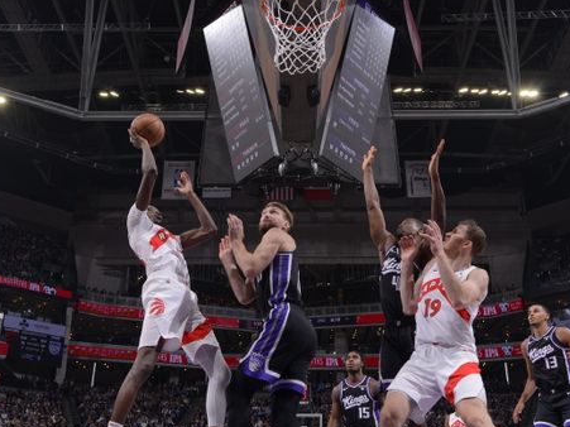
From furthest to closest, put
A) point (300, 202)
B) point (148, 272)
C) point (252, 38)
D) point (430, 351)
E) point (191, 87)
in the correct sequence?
point (300, 202) → point (191, 87) → point (252, 38) → point (148, 272) → point (430, 351)

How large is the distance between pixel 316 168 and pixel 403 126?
53.1 ft

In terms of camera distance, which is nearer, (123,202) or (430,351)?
(430,351)

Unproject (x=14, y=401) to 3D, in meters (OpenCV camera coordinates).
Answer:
(-11.31, 7.85, 27.41)

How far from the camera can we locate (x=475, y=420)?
12.7 feet

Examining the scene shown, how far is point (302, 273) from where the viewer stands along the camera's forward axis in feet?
120

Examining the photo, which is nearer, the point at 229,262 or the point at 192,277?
the point at 229,262

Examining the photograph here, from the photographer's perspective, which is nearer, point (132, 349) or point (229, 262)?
point (229, 262)

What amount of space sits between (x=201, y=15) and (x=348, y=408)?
1157cm

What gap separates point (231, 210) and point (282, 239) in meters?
28.9

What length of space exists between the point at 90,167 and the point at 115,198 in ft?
18.4

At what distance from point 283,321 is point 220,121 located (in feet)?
35.1

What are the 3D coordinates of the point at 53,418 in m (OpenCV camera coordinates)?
(-9.56, 8.49, 27.06)

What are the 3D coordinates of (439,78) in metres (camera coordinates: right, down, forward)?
(5.95, -5.18, 25.77)

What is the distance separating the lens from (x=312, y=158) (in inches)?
496

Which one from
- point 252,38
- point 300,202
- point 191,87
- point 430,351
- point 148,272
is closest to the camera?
point 430,351

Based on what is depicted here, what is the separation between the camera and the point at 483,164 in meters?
32.4

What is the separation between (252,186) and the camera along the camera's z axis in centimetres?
1477

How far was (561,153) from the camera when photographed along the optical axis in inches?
1216

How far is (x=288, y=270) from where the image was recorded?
15.4 feet

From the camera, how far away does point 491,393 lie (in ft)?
100.0

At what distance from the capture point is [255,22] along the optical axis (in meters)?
12.9

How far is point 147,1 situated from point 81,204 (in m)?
15.1
